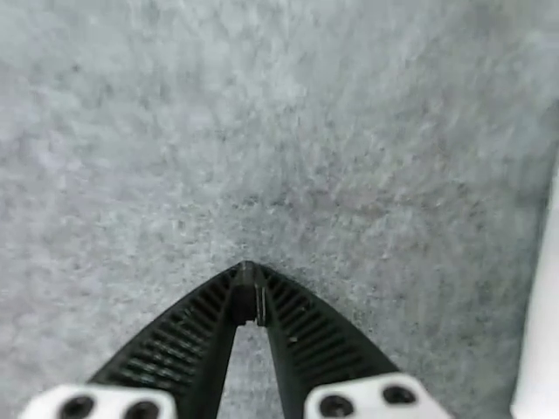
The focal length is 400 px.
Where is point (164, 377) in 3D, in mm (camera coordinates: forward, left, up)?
(83, 22, -35)

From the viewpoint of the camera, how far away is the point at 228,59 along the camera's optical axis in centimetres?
11.7

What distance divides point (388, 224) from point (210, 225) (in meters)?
0.056

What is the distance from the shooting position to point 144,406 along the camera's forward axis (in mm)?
73

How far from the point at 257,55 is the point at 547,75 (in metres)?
0.088

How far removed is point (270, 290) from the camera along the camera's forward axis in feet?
0.361

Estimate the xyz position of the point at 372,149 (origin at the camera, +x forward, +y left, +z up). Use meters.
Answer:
(0.122, -0.031, 0.017)

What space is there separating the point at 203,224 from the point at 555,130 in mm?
112

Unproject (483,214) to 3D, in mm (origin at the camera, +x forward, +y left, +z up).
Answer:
(126, -67, -3)

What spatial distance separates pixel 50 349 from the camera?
0.127 metres

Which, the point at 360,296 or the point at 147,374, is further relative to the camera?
the point at 360,296

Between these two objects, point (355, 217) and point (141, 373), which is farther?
point (355, 217)

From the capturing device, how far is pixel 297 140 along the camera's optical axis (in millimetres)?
121

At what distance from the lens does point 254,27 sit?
0.381 ft

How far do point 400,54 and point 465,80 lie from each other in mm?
21

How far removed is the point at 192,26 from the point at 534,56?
0.337 feet

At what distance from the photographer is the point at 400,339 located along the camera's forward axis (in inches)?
5.16

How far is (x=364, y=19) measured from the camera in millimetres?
117

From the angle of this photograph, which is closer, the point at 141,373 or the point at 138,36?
the point at 141,373

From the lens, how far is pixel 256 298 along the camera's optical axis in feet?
0.368
